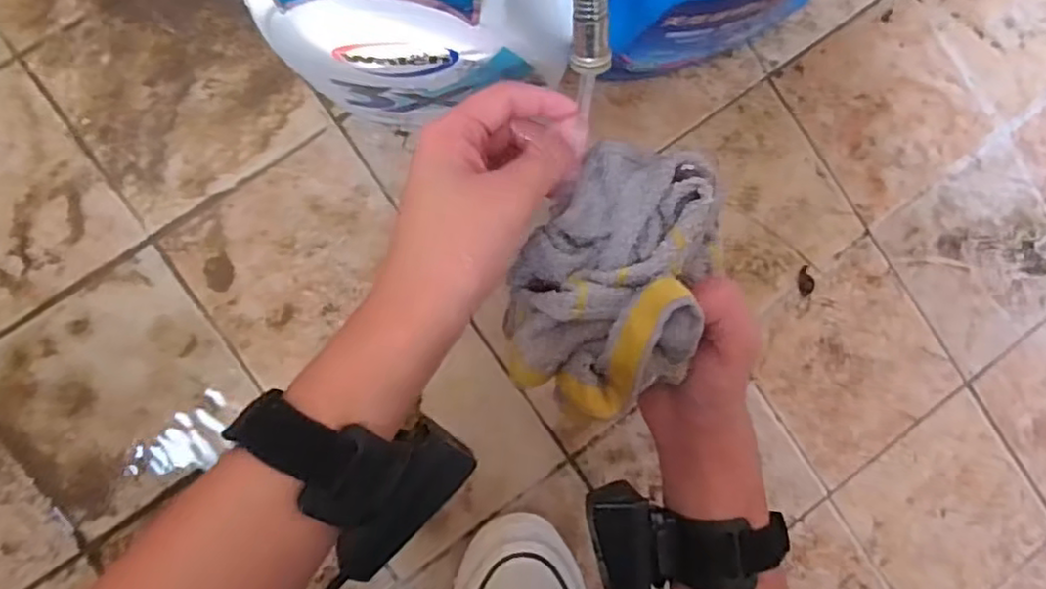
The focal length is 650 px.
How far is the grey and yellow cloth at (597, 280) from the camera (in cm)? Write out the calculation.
Edges: (610, 142), (610, 420)
True size ~ 13.4 cm
Apparent size = 420 - 142 = 278 px
Depth = focal length * true size / apparent size = 650 * 13.4 / 278 = 31.3 cm
